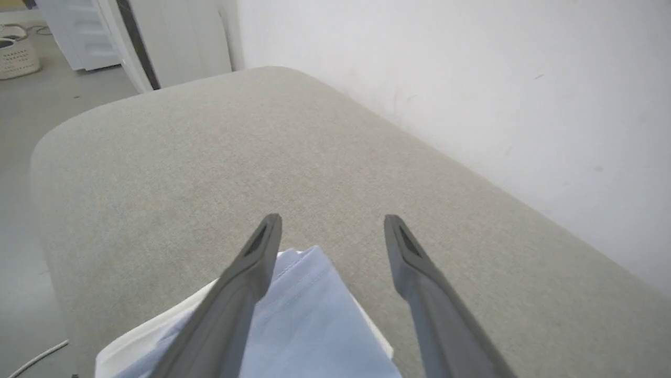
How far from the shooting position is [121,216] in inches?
10.24

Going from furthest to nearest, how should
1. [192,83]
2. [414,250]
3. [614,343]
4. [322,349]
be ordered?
[192,83]
[614,343]
[322,349]
[414,250]

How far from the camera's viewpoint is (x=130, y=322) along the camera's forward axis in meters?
0.205

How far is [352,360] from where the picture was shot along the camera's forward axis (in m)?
0.177

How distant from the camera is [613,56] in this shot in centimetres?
31.3

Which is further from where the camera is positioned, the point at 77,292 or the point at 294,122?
the point at 294,122

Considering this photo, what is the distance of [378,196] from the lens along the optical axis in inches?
12.07

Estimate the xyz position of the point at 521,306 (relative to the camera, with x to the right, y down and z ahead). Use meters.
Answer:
(0.174, 0.111, 0.234)

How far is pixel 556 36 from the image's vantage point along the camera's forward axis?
347mm

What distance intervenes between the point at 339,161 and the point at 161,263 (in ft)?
0.728

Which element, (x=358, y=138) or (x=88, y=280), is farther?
(x=358, y=138)

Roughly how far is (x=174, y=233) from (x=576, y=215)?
60.5cm

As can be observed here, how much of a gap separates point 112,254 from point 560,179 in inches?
24.77

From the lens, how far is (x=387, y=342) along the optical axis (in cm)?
20.0

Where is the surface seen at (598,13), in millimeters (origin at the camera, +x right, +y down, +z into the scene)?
(336, -221, 304)

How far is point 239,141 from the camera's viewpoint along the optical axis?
1.106 feet

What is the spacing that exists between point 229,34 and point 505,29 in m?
1.027

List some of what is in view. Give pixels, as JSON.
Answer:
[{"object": "shirt", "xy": [309, 325]}]
